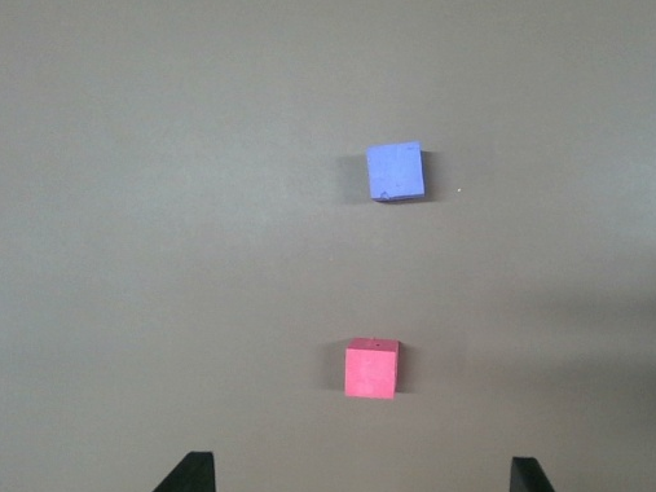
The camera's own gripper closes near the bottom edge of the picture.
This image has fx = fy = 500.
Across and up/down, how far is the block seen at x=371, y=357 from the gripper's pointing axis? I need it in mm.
18 millimeters to the left, then 50 millimeters down

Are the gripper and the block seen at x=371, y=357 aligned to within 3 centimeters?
no

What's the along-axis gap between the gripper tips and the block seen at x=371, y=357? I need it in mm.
430 millimeters

